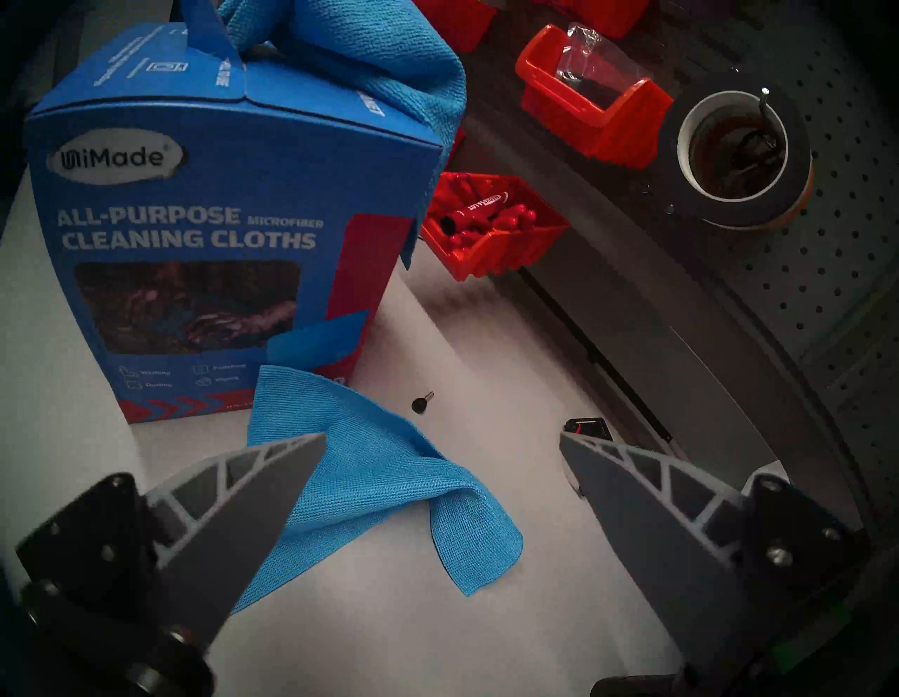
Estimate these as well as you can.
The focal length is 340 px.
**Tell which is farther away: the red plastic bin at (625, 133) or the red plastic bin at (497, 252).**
The red plastic bin at (497, 252)

